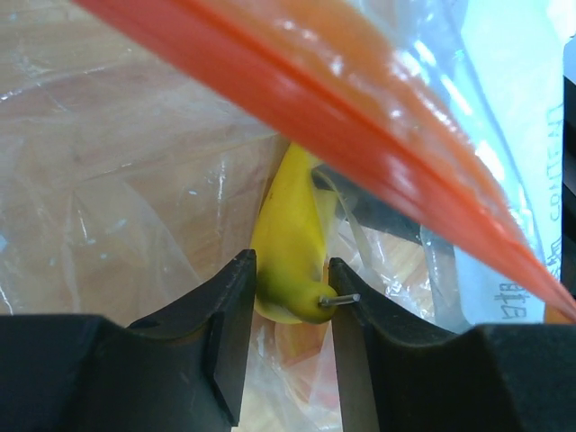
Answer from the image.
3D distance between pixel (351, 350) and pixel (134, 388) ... 0.06m
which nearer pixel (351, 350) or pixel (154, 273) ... pixel (351, 350)
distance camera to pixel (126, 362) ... 0.04m
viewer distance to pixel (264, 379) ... 0.20m
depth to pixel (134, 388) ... 0.05m
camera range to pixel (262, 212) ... 0.18m
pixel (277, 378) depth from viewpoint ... 0.21m
